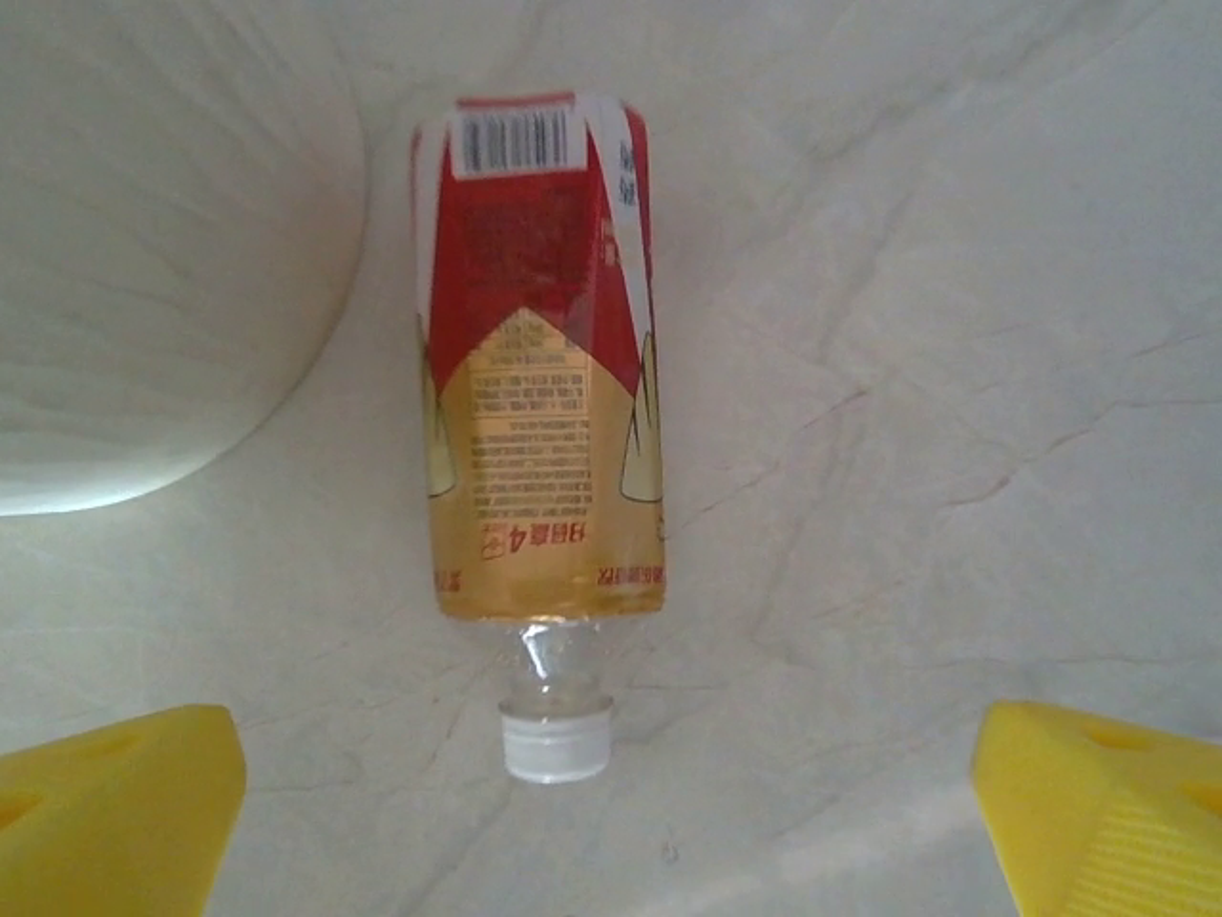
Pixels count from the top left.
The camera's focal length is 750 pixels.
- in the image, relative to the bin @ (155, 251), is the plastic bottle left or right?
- right
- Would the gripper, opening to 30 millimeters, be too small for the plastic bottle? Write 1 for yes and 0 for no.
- 1
